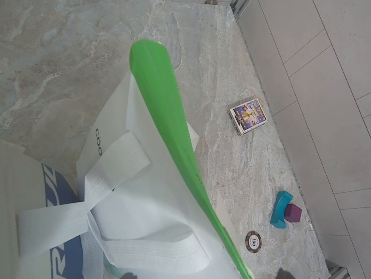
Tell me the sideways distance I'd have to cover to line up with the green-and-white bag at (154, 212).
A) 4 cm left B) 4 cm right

A) 4 cm left

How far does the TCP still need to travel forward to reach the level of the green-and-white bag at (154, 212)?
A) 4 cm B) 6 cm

B) 6 cm

